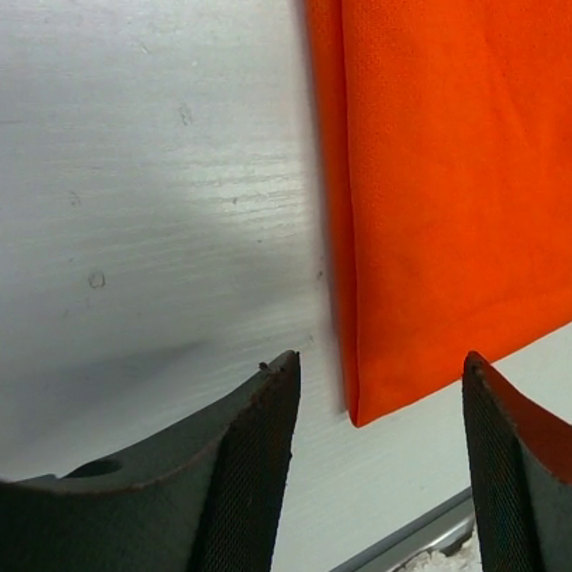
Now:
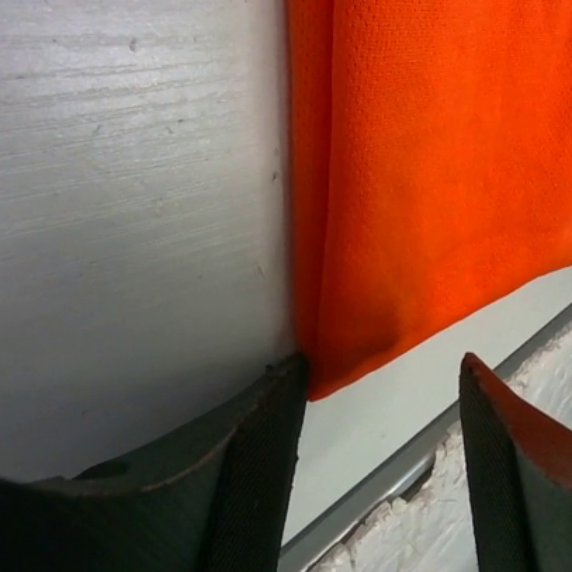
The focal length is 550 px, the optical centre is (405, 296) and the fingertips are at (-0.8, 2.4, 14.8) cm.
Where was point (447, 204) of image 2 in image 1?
[459, 276]
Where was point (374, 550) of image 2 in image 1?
out of view
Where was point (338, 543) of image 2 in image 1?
out of view
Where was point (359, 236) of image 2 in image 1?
[377, 300]
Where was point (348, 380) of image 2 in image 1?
[382, 412]
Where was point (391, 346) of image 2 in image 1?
[419, 386]
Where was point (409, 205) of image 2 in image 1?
[421, 278]
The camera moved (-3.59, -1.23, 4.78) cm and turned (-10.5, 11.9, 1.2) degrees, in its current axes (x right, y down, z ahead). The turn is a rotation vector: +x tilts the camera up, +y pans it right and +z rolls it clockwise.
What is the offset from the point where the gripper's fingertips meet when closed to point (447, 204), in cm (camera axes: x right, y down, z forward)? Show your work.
In image 1: (459, 276)
Lens distortion: small
Without the rotation = (459, 276) rotated by (10.5, -11.9, -1.2) degrees = (342, 173)
Parallax in x = 342 − 447 = -105 px
Pixels from centre = 342 − 405 = -63 px
Depth = (focal length × move right − pixels from centre × move ahead) / parallax = (550 × (-3.59) − (-63) × 4.78) / (-105) = (-1974.5 − (-301.14)) / (-105) = -1673.36 / (-105) = 15.9 cm
Right of the camera = (x − centre x) × depth / focal length = (447 − 405) × 15.9 / 550 = 1.2 cm
Down from the camera = (y − centre y) × depth / focal length = (204 − 296) × 15.9 / 550 = -2.7 cm
Offset = (right, down, depth) − fingertips = (1.2, -2.7, 15.9) − (-0.8, 2.4, 14.8) = (2.0, -5.1, 1.1) cm
Between the fingers? no
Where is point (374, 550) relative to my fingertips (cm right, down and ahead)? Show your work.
In image 1: out of view, so can't triangulate
Depth ≈ 22.9 cm
Right of the camera = (x − centre x) × depth / focal length = (374 − 405) × 22.9 / 550 = -1.3 cm
Down from the camera = (y − centre y) × depth / focal length = (550 − 296) × 22.9 / 550 = 10.6 cm
Offset = (right, down, depth) − fingertips = (-1.3, 10.6, 22.9) − (-0.8, 2.4, 14.8) = (-0.5, 8.2, 8.1) cm
Between the fingers? no
